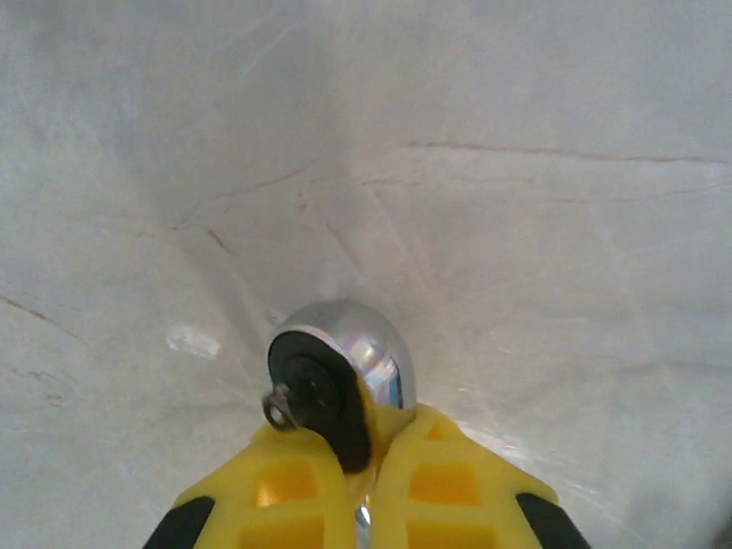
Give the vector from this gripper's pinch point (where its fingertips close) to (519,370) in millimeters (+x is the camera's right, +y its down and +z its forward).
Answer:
(35, -14, 6)

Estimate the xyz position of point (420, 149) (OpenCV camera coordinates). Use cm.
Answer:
(1.1, -2.3, 8.1)

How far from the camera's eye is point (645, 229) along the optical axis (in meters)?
0.09

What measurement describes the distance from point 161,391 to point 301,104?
2.65 inches

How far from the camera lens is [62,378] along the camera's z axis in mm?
96

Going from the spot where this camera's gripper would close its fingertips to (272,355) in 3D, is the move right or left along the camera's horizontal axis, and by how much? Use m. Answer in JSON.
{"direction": "left", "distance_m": 0.017}

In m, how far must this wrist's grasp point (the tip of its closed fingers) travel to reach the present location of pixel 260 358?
0.03

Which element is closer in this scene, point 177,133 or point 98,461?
point 177,133

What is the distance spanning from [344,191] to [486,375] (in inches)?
2.02

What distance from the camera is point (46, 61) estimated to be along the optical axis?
7.4 cm

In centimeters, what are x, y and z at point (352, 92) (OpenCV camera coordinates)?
(-0.1, -3.2, 7.7)

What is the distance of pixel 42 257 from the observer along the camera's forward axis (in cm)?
8.6

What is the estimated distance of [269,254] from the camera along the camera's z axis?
0.287 ft

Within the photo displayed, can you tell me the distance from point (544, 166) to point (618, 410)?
0.06m

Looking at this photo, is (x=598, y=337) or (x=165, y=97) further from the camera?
(x=598, y=337)

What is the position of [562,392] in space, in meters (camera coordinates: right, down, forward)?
(0.046, 0.027, 0.102)

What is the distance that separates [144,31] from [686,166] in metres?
0.10

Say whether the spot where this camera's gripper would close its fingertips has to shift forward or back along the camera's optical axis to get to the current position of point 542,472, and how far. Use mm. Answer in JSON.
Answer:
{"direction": "forward", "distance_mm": 17}

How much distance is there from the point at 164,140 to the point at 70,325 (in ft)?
0.14

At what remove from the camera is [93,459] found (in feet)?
0.34

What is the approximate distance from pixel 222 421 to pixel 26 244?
53 mm

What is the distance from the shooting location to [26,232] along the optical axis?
0.276 ft

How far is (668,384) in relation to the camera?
10.2 centimetres

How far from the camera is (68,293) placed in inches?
3.50
